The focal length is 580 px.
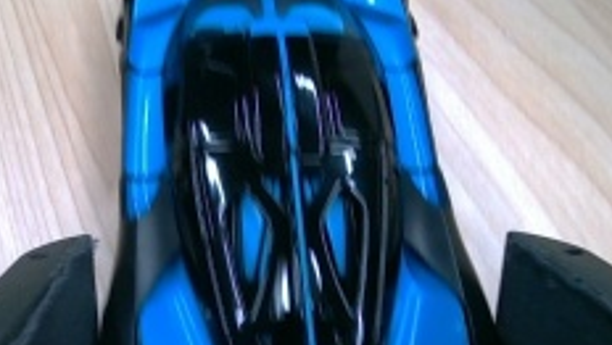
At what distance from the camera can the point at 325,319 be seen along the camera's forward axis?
8.0cm

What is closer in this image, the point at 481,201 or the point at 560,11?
the point at 481,201

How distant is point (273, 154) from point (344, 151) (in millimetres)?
13

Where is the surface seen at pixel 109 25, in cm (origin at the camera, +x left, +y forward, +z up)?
(5.4, 15.5, 4.0)

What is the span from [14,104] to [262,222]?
8.0cm

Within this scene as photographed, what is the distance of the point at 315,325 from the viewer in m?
0.080

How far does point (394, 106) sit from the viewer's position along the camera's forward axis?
0.120m

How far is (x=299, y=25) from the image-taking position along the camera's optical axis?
0.397 feet

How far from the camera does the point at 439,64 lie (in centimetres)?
16.3

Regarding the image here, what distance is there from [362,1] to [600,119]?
74mm

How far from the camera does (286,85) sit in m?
0.112

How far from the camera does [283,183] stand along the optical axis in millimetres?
103

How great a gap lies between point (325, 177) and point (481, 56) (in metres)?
0.082

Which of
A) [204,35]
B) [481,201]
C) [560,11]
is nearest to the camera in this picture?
[204,35]

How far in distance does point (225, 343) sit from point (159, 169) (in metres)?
0.041

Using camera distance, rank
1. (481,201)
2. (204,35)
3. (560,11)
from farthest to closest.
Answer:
(560,11) → (481,201) → (204,35)

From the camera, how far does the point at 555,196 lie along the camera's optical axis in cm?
14.6

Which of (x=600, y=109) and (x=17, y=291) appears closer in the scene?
(x=17, y=291)

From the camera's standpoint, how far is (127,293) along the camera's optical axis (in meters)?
0.082

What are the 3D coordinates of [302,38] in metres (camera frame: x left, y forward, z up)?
(0.001, 0.119, 0.027)

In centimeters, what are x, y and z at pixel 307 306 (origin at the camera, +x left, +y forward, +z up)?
(0.0, 8.0, -1.9)

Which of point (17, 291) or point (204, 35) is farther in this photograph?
point (204, 35)

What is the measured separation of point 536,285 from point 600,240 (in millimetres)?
69
